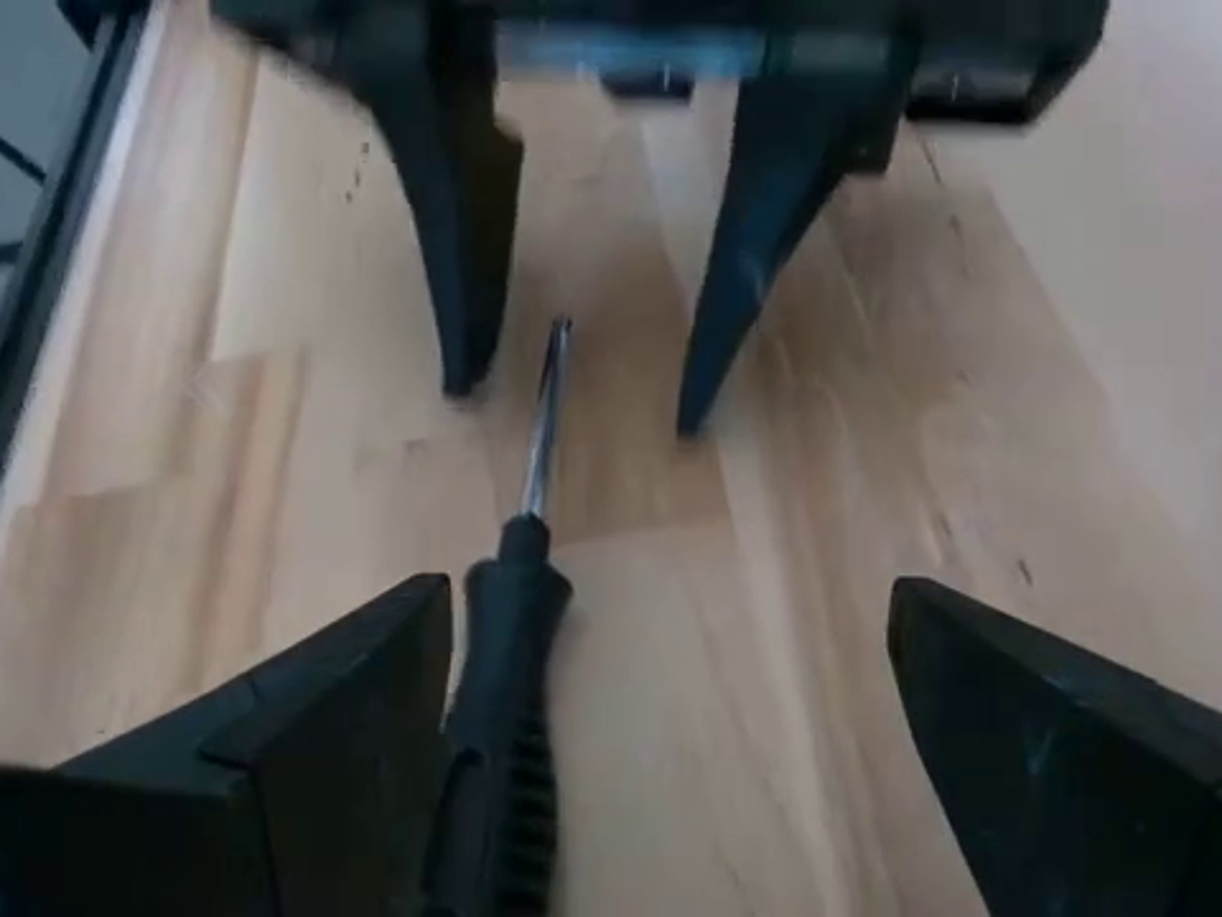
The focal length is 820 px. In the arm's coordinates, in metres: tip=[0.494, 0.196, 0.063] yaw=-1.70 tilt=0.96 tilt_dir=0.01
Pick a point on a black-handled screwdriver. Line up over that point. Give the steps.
Black-handled screwdriver: pixel (495, 841)
Where the gripper would land: (713, 730)
Error right in the picture ≈ -0.036 m
Error up in the picture ≈ -0.023 m
Picture right, in the arm's axes = (cos(yaw), sin(yaw)) = (cos(-1.70), sin(-1.70)) = (-0.129, -0.992)
Picture up, in the arm's axes = (-sin(yaw), cos(yaw)) = (0.992, -0.129)
Move = error right · picture right + error up · picture up = -0.036 · (-0.129, -0.992) + (-0.023) · (0.992, -0.129) = (-0.018, 0.039) m
New position = tip + move = (0.494, 0.196) + (-0.018, 0.039) = (0.476, 0.235) m
Distance to move = √((-0.018)² + 0.039²) = 0.043 m
Already lined up (within 0.02 m)? 0.043 ≥ 0.02, so no
